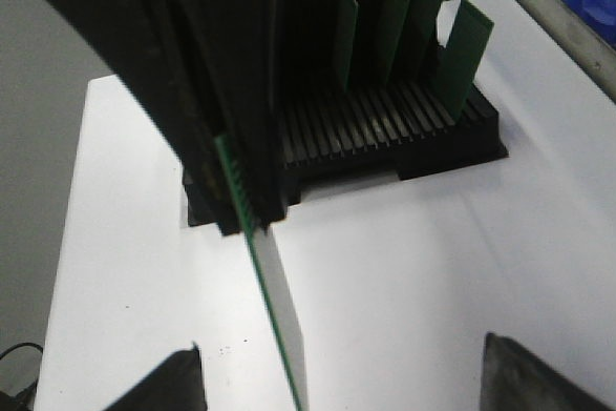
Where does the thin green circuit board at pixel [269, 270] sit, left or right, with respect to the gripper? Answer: left
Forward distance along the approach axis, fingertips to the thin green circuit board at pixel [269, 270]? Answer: approximately 3.2cm
